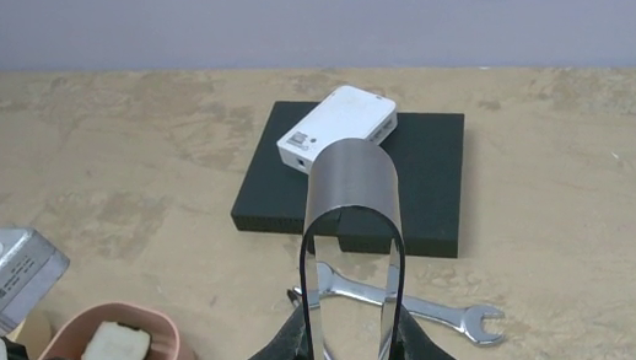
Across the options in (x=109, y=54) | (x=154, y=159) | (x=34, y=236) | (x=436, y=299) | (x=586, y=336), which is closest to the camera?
(x=34, y=236)

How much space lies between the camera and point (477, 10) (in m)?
0.573

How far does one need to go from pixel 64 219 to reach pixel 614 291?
0.506 metres

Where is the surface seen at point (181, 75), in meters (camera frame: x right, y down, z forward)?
(-0.170, -0.129, 0.697)

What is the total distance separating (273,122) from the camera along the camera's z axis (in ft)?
1.830

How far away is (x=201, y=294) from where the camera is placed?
452mm

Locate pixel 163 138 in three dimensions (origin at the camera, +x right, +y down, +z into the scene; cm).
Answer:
(-17.0, -4.5, 61.2)

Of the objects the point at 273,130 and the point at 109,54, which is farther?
the point at 109,54

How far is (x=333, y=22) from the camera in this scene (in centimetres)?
62.2

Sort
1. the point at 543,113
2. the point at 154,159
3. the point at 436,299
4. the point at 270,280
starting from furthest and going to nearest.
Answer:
1. the point at 154,159
2. the point at 543,113
3. the point at 270,280
4. the point at 436,299

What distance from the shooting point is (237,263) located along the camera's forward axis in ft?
1.537

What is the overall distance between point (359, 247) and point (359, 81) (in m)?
0.248

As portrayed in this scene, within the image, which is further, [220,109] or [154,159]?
[220,109]

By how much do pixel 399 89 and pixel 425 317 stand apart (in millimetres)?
292

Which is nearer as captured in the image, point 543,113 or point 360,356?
point 360,356

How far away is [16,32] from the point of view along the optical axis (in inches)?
28.88

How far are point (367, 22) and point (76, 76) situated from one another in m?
0.391

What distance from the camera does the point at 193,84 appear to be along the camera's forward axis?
2.223ft

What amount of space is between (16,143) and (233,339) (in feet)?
1.323

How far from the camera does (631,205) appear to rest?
17.29 inches

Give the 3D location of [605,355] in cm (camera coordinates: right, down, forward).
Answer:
(20.4, 12.4, 35.3)

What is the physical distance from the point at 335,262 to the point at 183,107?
30.2 centimetres

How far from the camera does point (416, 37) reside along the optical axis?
0.611 meters
